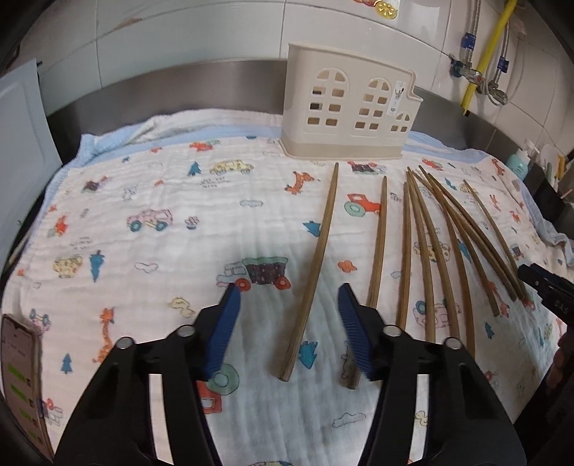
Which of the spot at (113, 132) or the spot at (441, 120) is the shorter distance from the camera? The spot at (113, 132).
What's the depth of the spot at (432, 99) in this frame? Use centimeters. Around 33.0 cm.
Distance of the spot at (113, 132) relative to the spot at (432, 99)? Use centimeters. Around 62.3 cm.
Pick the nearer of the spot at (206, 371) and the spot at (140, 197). The spot at (206, 371).
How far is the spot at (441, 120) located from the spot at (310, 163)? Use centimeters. Around 38.4 cm.
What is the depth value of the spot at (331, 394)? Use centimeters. Around 10.9 cm.
